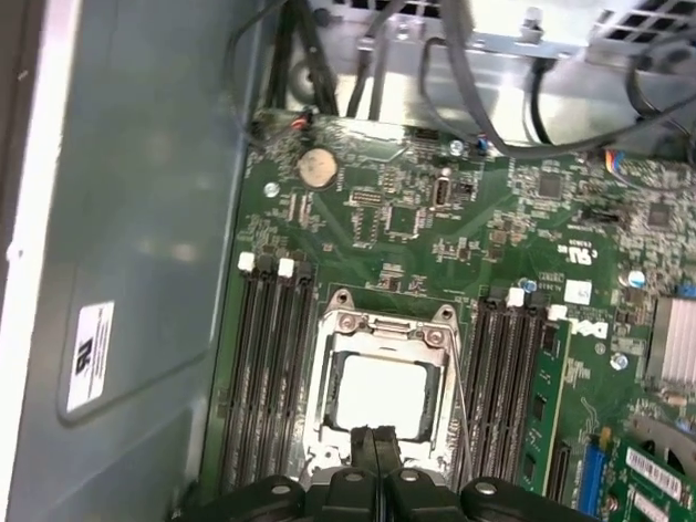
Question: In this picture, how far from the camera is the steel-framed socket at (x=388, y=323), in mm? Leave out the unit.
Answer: 227

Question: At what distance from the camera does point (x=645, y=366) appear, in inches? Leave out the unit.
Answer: 9.0

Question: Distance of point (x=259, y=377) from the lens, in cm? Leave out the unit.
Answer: 23.5

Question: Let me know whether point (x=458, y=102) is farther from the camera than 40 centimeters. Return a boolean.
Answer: False

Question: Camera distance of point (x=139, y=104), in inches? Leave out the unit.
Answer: 5.3

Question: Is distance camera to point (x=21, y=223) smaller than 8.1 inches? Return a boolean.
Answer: True

